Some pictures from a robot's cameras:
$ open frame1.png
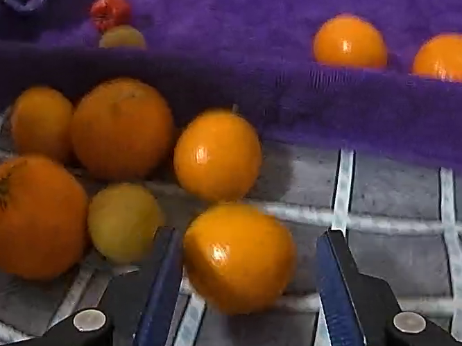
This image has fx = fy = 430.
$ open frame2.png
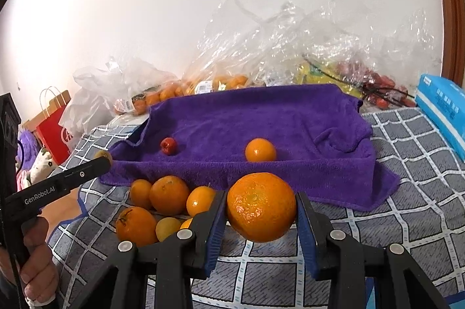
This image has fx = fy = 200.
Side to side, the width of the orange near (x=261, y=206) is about 4 cm.
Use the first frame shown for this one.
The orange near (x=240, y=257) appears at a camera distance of 11 cm.
